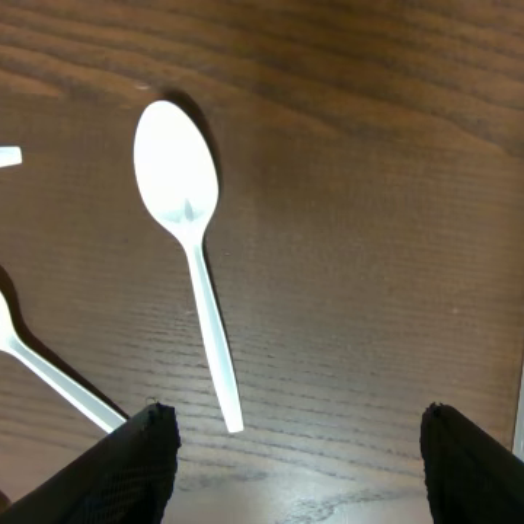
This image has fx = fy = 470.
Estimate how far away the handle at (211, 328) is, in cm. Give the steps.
Physical span ≈ 10.1 cm
Edge pixels: (192, 244), (236, 432)
Span in pixels = √((236 - 192)² + (432 - 244)²) = 193 px
Depth = focal length × physical span / span in pixels = 470 × 10.1 / 193 = 24.6 cm
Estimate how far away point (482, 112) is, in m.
0.239
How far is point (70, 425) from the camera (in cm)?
24.6
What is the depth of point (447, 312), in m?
0.248
